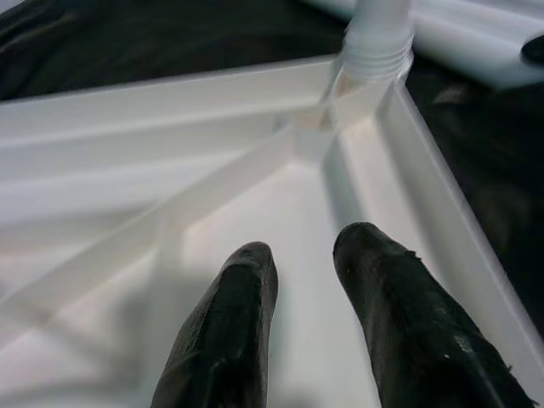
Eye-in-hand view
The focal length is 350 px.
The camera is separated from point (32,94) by 0.281 m.
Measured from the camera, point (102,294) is 0.160 m away.
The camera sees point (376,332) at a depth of 0.074 m.
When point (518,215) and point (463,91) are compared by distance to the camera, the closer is point (518,215).
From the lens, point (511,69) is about 0.236 m away.
